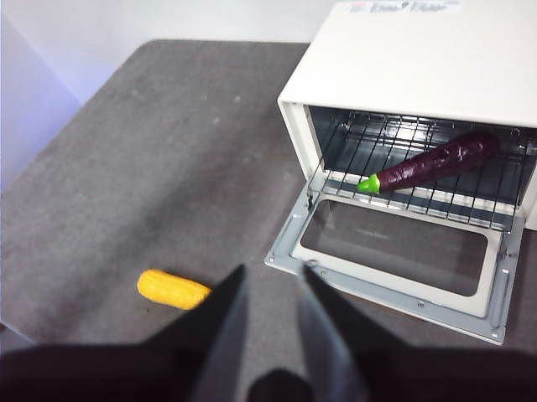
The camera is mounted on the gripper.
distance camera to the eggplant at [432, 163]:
45 cm
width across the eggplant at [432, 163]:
4 cm
